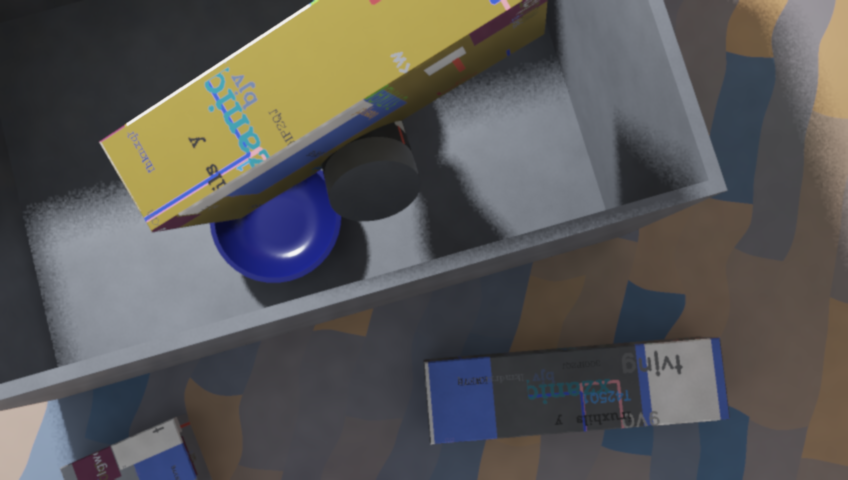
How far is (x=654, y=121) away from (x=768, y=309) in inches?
7.65

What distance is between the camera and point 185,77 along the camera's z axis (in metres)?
0.50

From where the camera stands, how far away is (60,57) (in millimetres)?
501

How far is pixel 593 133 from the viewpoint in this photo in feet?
1.54

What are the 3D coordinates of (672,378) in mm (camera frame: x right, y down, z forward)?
(147, 82, 443)

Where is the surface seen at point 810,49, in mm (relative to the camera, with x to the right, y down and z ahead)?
(261, -129, 505)

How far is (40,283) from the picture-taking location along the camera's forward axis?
484mm

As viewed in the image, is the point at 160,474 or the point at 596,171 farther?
the point at 596,171

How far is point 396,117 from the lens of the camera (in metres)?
0.35

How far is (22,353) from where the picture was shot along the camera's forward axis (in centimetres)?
44.1

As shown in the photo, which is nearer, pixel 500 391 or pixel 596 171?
pixel 500 391

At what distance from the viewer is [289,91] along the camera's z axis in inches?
11.11

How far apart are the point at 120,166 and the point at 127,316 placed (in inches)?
8.46

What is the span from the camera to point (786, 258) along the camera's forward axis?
48.9cm

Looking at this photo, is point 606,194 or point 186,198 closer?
point 186,198

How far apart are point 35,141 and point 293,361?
225 millimetres

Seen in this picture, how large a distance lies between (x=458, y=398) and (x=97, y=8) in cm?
35.3
